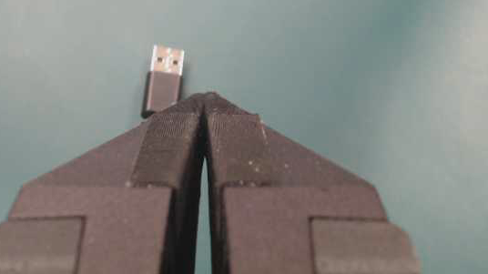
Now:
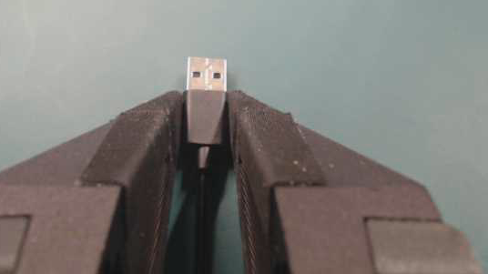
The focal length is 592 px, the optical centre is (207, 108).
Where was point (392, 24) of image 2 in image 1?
[268, 95]
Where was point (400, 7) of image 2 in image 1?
[274, 84]
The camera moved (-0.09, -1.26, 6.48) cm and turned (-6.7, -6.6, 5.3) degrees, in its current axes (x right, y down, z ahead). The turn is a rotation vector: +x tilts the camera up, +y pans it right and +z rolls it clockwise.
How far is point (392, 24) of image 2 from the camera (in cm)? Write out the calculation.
Match in image 1: (268, 95)
Lens distortion: small
Corrected for the turn = (268, 95) rotated by (6.7, 6.6, -5.3) degrees = (334, 15)
Shift in x = 334 - 392 = -58 px
Pixels from centre = 334 - 207 = 127 px
Depth = (focal length * move right - pixels from centre * move ahead) / shift = (592 * (-0.09) - 127 * 6.48) / (-58) = (-53.28 - 822.96) / (-58) = -876.24 / (-58) = 15.1 cm
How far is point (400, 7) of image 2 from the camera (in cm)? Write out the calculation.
Match in image 1: (274, 84)
Lens distortion: small
Corrected for the turn = (274, 84) rotated by (6.7, 6.6, -5.3) degrees = (340, 3)
Shift in x = 340 - 400 = -60 px
Pixels from centre = 340 - 207 = 133 px
Depth = (focal length * move right - pixels from centre * move ahead) / shift = (592 * (-0.09) - 133 * 6.48) / (-60) = (-53.28 - 861.84) / (-60) = -915.12 / (-60) = 15.3 cm
